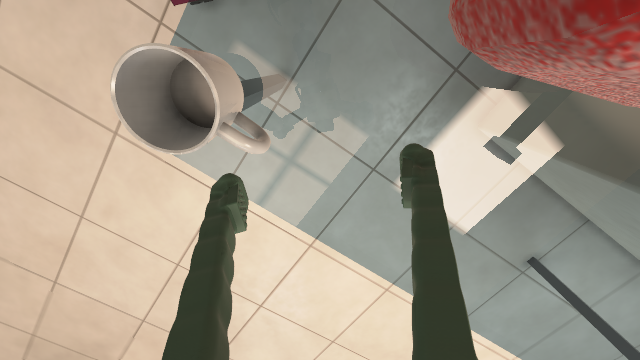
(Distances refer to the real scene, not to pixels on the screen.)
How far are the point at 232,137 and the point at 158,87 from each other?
0.279 feet

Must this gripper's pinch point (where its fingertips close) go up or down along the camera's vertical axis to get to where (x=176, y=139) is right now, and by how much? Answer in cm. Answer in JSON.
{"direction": "up", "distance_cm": 2.9}

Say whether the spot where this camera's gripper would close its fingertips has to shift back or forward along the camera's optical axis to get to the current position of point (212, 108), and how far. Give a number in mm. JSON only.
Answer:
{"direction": "forward", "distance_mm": 68}

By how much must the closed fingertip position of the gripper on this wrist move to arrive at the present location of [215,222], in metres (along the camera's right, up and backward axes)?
(-0.048, -0.022, 0.049)

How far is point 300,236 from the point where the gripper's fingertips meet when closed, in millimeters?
1076

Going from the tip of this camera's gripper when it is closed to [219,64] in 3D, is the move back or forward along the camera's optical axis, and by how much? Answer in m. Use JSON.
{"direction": "forward", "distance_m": 0.030}

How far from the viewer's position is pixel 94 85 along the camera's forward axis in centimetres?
97.5

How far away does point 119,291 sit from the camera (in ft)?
4.435

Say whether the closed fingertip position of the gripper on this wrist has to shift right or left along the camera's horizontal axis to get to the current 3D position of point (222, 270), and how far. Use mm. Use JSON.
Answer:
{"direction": "left", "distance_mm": 35}

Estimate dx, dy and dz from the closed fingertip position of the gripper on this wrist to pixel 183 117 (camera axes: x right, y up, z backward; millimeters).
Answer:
(-123, 53, -70)

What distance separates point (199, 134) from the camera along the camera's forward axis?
228 millimetres

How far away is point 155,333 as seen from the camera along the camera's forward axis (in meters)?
1.465

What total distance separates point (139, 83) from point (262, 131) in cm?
9.2

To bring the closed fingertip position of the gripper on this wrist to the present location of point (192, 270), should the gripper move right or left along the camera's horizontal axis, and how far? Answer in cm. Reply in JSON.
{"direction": "left", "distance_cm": 4.6}

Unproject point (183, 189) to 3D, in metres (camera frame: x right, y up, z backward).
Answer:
(-0.566, -0.039, -1.131)

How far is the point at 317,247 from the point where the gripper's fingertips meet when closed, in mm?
1108

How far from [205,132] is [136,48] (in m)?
0.080

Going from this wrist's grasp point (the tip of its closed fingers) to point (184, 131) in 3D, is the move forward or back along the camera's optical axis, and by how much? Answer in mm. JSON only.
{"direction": "forward", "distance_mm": 53}

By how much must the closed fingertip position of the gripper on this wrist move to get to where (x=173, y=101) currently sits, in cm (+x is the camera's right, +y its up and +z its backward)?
(-12.9, 6.6, -6.6)

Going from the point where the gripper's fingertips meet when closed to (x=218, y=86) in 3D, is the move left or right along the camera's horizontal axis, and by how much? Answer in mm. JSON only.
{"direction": "left", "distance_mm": 68}
